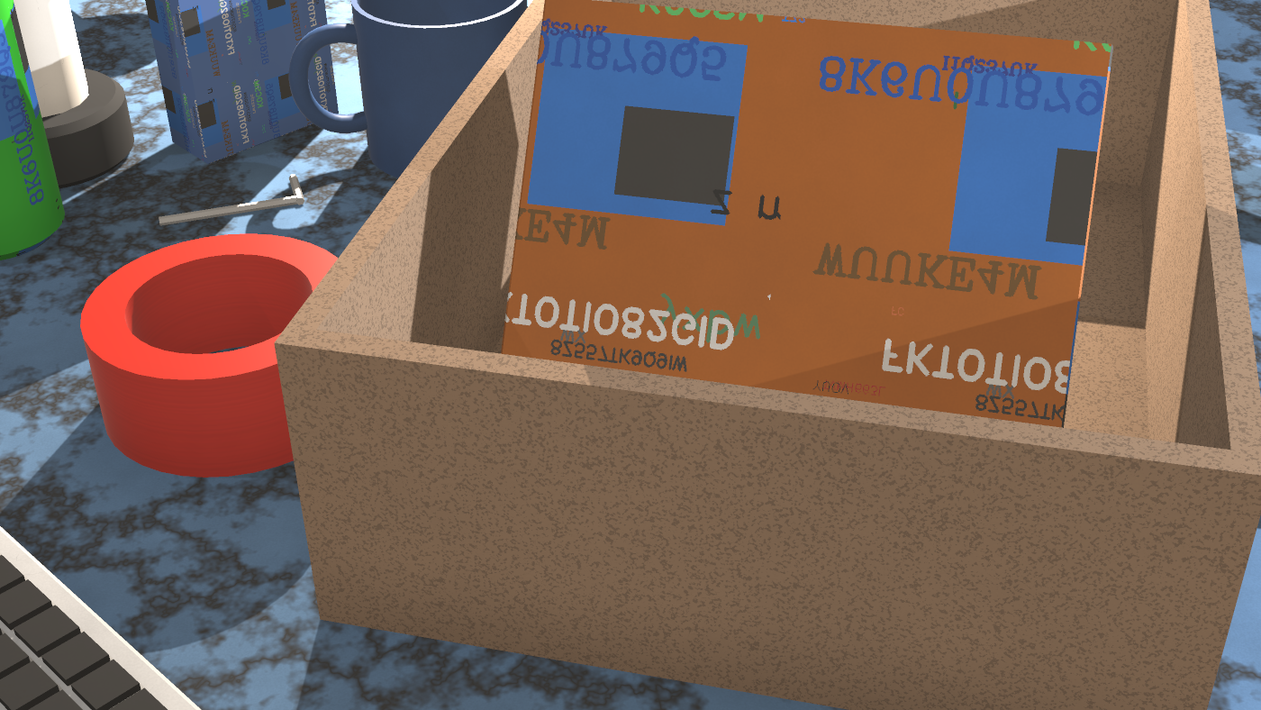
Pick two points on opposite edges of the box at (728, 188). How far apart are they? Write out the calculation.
Physical size ≈ 20.2 cm
Opposite edges: (524, 162), (1088, 236)
Apparent size = √((1088 - 524)² + (236 - 162)²) = 569 px
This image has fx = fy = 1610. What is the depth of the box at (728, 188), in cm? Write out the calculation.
Depth = focal length × physical size / apparent size = 1610 × 20.2 / 569 = 57.2 cm
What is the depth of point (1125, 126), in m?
0.81
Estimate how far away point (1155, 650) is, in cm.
49.2
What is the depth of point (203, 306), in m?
0.70
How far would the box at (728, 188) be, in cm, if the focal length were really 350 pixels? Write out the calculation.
Depth = focal length × physical size / apparent size = 350 × 20.2 / 569 = 12.4 cm
